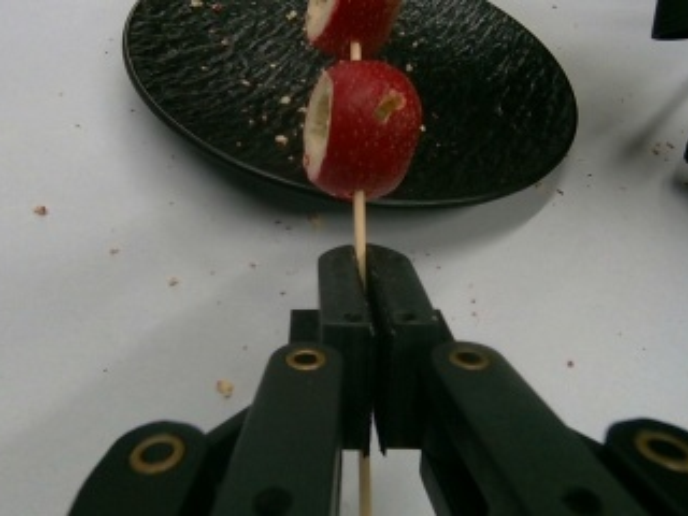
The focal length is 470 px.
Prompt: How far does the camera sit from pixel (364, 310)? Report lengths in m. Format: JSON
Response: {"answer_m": 0.082}

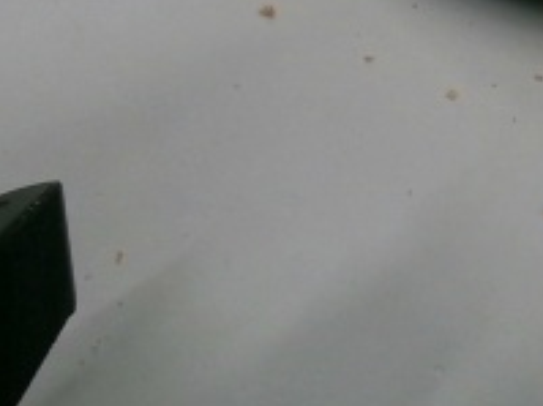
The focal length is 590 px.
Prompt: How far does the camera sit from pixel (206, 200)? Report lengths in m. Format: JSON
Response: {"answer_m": 0.133}

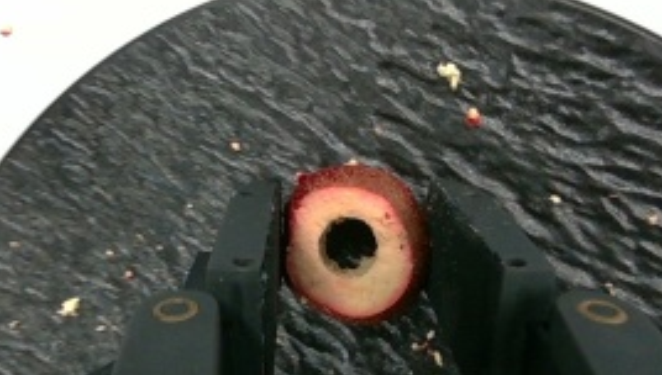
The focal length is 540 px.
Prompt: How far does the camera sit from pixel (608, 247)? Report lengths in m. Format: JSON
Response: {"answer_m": 0.108}

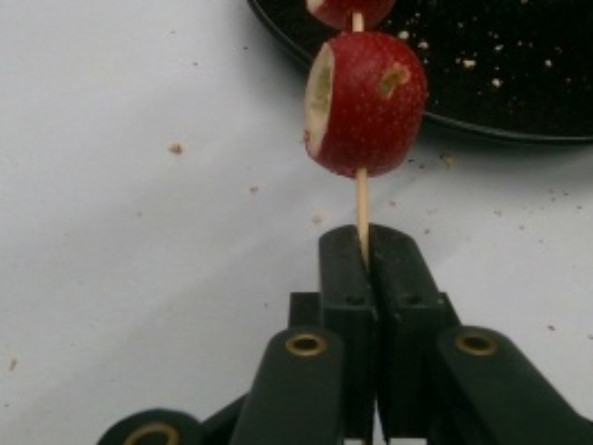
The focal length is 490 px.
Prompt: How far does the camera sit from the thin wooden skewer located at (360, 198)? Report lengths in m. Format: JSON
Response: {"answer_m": 0.102}

